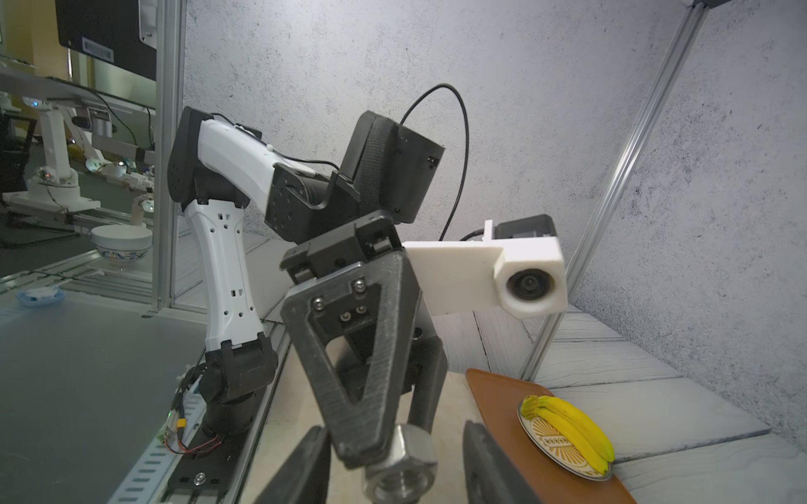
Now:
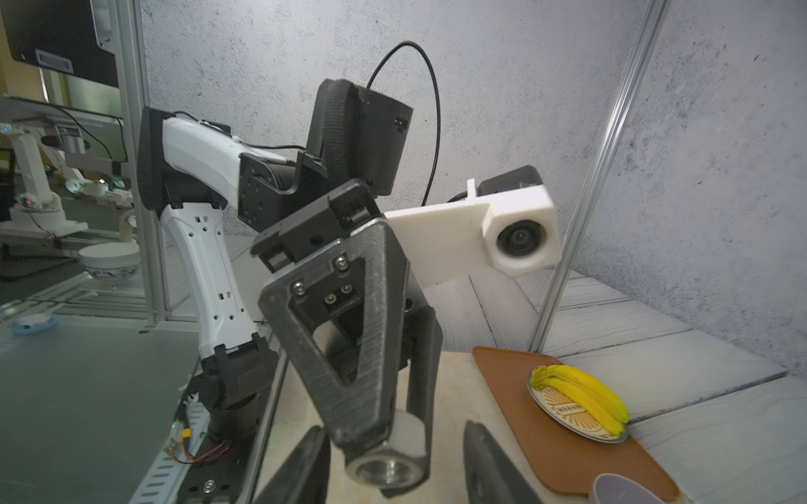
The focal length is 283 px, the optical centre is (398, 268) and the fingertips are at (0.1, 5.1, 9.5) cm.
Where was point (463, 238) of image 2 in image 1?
[475, 276]
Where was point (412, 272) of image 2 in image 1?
[423, 301]
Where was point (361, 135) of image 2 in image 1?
[394, 168]
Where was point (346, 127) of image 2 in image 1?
[383, 161]
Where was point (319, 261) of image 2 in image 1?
[339, 281]
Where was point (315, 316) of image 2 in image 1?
[329, 331]
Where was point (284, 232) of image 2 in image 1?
[312, 252]
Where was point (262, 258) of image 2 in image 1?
[289, 272]
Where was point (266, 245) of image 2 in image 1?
[294, 261]
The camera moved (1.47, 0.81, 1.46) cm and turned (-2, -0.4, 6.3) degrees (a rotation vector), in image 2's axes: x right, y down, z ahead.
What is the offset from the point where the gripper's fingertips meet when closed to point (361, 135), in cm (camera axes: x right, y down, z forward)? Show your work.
In image 1: (394, 168)
Lens distortion: small, but non-square pixels can throw off triangulation
Estimated depth ≈ 18.5 cm
Right of the camera ≈ -2.4 cm
Down from the camera ≈ -8.1 cm
Offset = (right, down, depth) − fingertips = (-2.4, -8.1, 18.5) − (0.1, 5.1, 9.5) = (-2.5, -13.2, 9.0) cm
Between the fingers? no
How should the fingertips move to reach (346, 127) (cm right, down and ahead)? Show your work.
In image 1: (383, 161)
Lens distortion: small
Corrected for the turn = (383, 161) rotated by (2, 0.4, -6.3) degrees = (372, 152)
Shift in x = 372 − 346 = 26 px
Pixels from centre = 372 − 398 = -26 px
Depth = (focal length × move right − pixels from centre × move ahead) ÷ shift = (283 × 1.47 − (-26) × 1.46) ÷ 26 = (416.01 − (-37.96)) ÷ 26 = 453.97 ÷ 26 = 17.5 cm
Right of the camera ≈ -3.2 cm
Down from the camera ≈ -8.1 cm
Offset = (right, down, depth) − fingertips = (-3.2, -8.1, 17.5) − (0.1, 5.1, 9.5) = (-3.3, -13.2, 8.0) cm
Between the fingers? no
